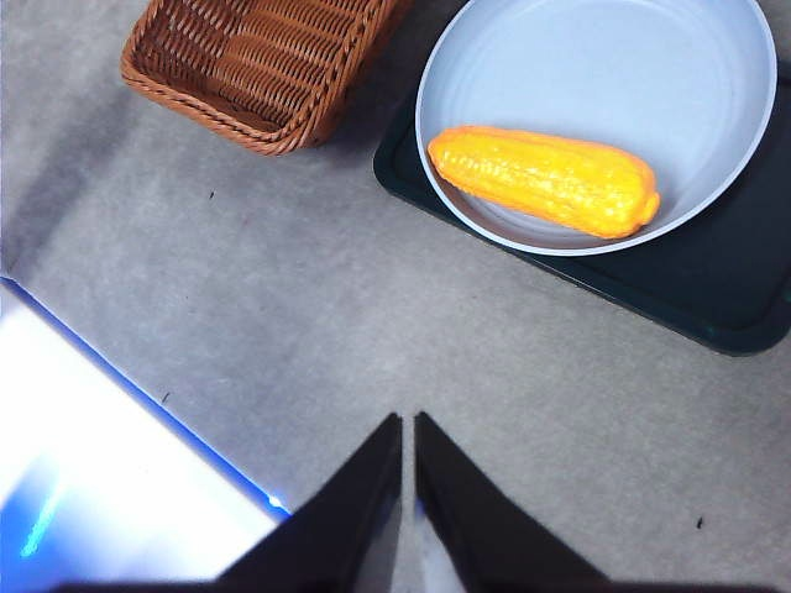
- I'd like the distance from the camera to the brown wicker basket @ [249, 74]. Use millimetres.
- It's 439 mm away.
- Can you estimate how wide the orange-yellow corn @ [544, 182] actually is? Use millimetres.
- That'd be about 45 mm.
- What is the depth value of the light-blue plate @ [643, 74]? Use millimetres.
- It's 338 mm away.
